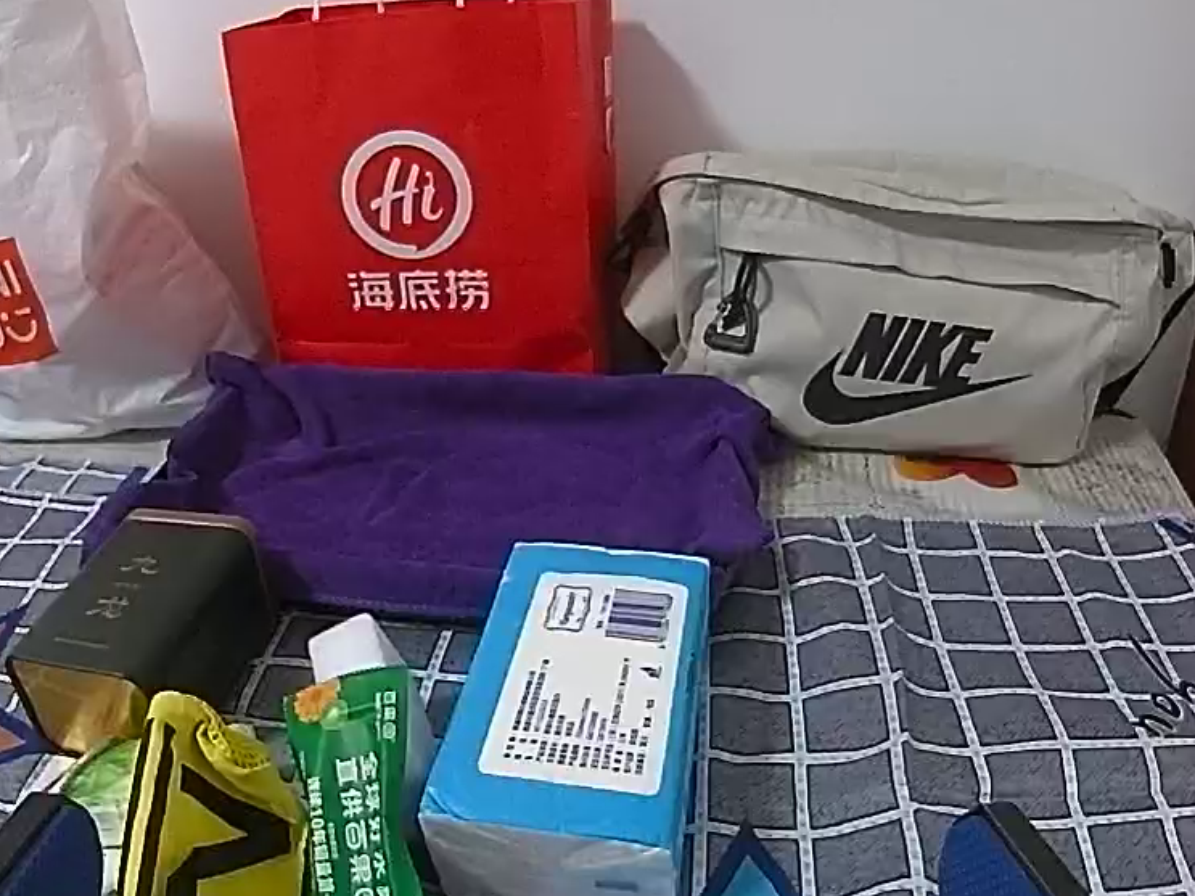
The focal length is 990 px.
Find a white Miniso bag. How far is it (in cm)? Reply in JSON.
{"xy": [78, 308], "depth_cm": 58.2}
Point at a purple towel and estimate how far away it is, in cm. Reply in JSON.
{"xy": [381, 489], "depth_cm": 59.2}
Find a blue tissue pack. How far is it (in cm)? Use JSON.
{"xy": [568, 750], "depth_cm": 34.4}
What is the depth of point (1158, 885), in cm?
32.0
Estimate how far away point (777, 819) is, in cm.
38.1
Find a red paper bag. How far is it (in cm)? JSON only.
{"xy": [425, 148], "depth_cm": 57.4}
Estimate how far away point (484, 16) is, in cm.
52.7
